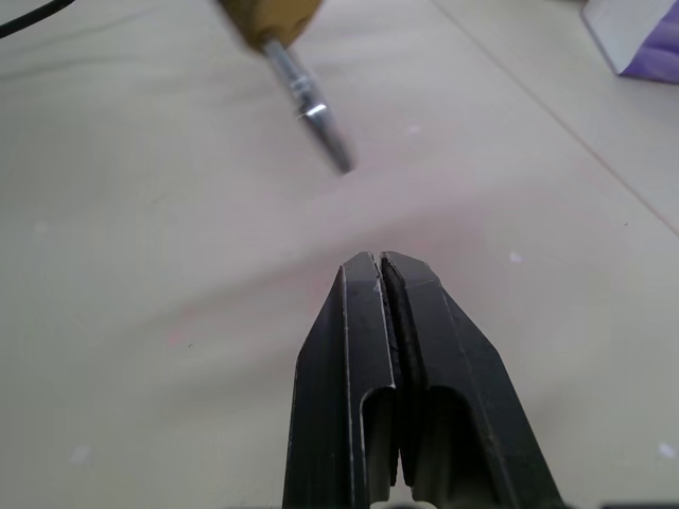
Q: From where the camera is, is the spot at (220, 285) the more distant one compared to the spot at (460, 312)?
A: Yes.
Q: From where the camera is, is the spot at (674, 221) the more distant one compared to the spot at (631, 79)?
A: No.
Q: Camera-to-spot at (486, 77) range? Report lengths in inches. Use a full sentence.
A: From the viewpoint of this photo, the spot at (486, 77) is 12.0 inches away.
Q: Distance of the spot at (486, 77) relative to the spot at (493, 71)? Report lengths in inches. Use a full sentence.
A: The segment joining the spot at (493, 71) and the spot at (486, 77) has a length of 0.5 inches.
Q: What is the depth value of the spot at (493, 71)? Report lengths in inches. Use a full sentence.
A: The camera is separated from the spot at (493, 71) by 12.2 inches.
